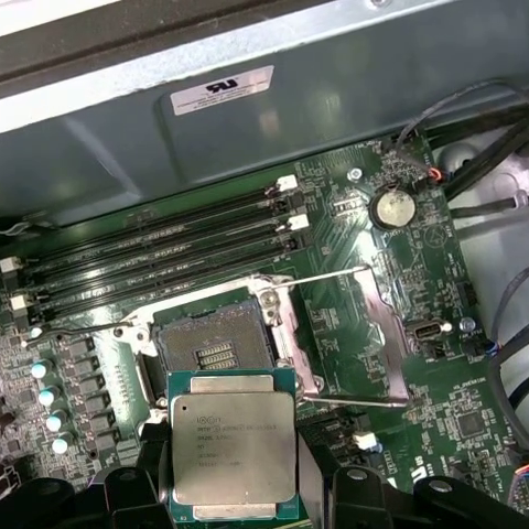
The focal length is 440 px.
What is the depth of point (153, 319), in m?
0.234
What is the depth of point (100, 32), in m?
0.087
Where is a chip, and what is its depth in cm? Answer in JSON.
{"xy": [471, 424], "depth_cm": 23.1}
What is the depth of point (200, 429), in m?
0.148
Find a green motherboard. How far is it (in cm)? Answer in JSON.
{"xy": [82, 276], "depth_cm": 23.6}
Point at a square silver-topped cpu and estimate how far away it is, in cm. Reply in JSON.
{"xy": [234, 440], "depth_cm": 14.8}
